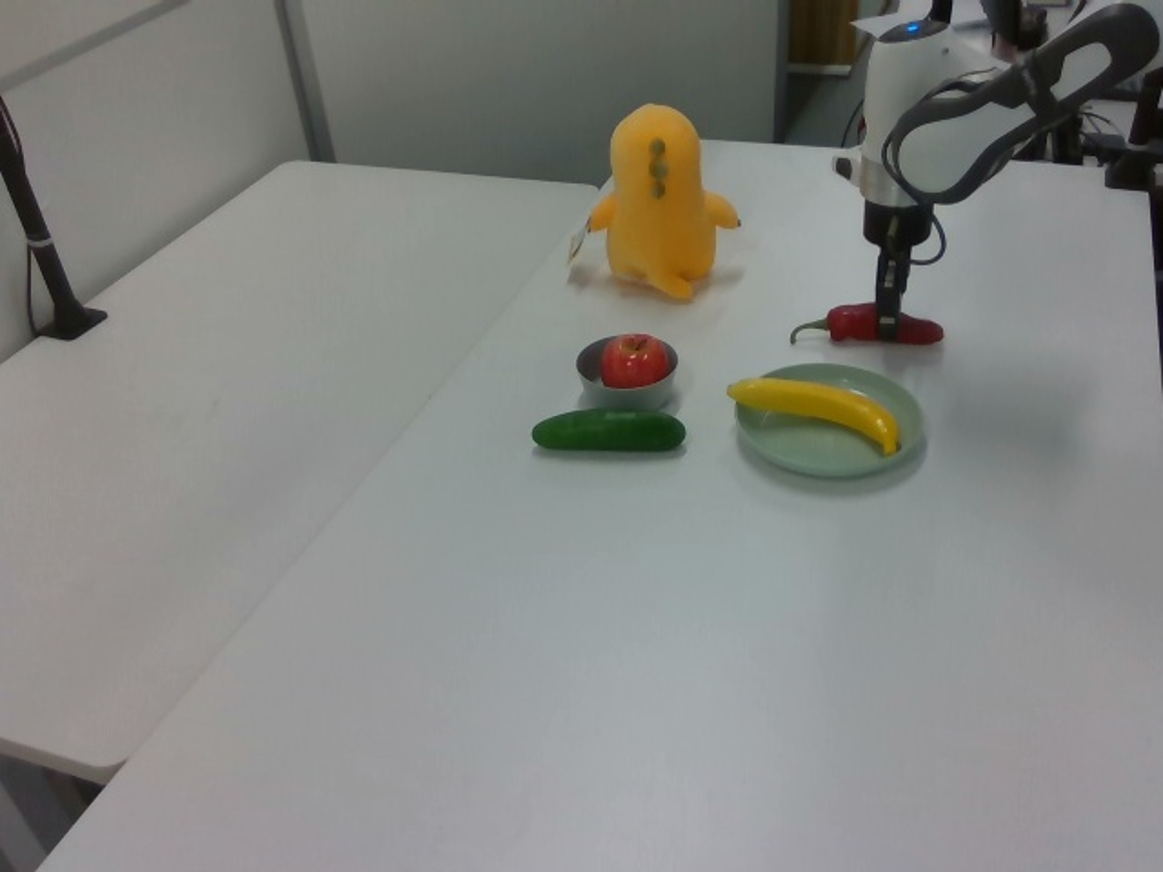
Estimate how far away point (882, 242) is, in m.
1.24
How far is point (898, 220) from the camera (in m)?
1.22
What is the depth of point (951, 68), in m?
1.10
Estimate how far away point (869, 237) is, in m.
1.25
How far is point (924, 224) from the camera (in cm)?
122.3
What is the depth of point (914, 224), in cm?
121.8
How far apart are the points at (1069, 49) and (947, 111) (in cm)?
11.6
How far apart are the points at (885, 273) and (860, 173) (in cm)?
11.6
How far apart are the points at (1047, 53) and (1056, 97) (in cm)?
3.8
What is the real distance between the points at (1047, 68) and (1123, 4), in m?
0.07
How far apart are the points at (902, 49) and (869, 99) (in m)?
0.06
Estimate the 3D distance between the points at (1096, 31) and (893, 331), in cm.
44.9
